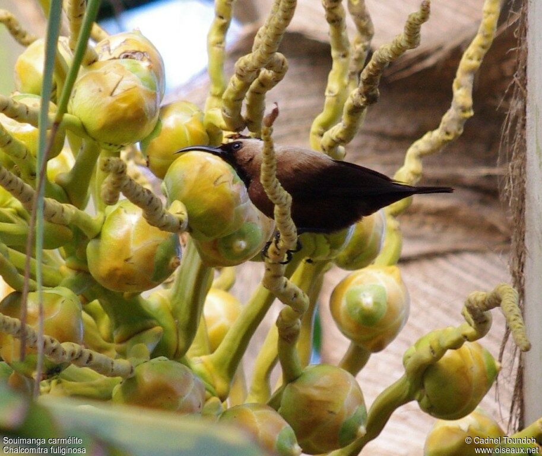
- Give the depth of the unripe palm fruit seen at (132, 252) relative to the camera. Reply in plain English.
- The unripe palm fruit seen at (132, 252) lies at roughly 0.494 m from the camera.
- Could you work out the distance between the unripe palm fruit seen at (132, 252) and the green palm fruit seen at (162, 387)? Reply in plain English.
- The actual distance between the unripe palm fruit seen at (132, 252) and the green palm fruit seen at (162, 387) is close to 0.060 m.
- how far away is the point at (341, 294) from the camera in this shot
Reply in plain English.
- Measured from the camera, the point at (341, 294) is 0.582 m away.
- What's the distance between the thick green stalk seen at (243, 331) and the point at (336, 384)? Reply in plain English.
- The segment joining the thick green stalk seen at (243, 331) and the point at (336, 384) has a length of 0.055 m.
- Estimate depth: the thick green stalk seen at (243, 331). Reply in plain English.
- The camera depth at the thick green stalk seen at (243, 331) is 0.555 m.
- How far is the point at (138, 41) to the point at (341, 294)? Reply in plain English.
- The direct distance between the point at (138, 41) and the point at (341, 294) works out to 0.164 m.
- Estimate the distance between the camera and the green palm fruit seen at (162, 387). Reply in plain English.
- Measured from the camera, the green palm fruit seen at (162, 387) is 0.490 m away.
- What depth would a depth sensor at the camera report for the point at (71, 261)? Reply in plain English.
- The camera sees the point at (71, 261) at a depth of 0.525 m.
